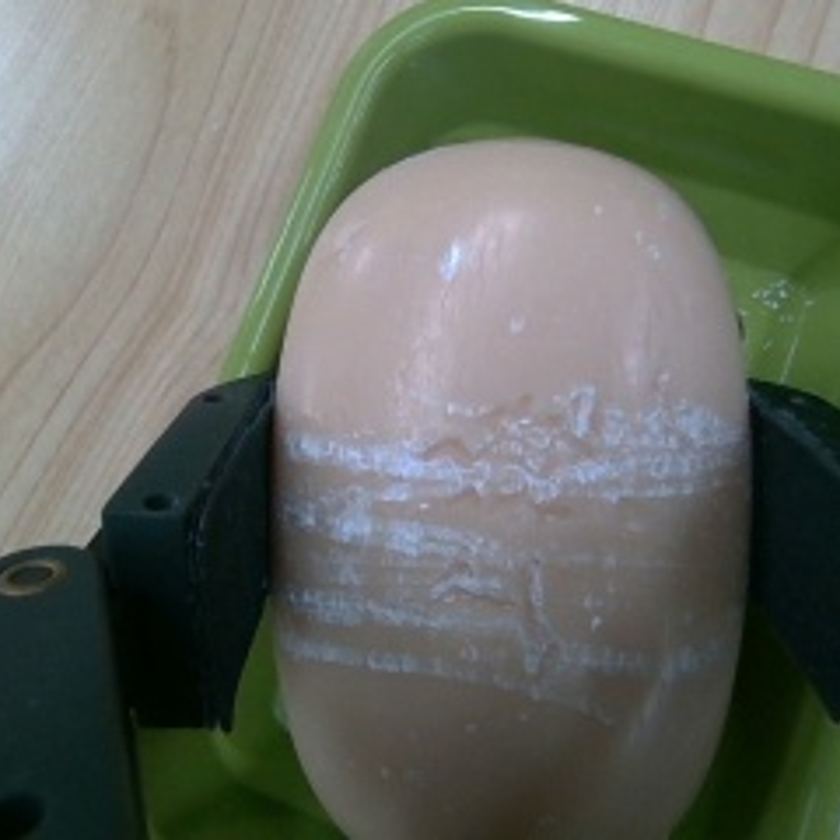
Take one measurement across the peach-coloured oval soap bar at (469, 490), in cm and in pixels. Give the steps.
Physical size ≈ 4.8 cm
Edges: (278, 490), (747, 490)
Size in pixels = 747 - 278 = 469 px
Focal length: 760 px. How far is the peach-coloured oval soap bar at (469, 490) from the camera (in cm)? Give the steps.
Distance from the camera = focal length · physical size / size in pixels = 760 · 4.8 / 469 = 7.8 cm
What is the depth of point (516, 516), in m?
0.071
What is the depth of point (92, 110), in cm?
14.9
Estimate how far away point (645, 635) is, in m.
0.072
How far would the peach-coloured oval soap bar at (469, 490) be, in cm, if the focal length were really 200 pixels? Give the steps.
Distance from the camera = focal length · physical size / size in pixels = 200 · 4.8 / 469 = 2.0 cm
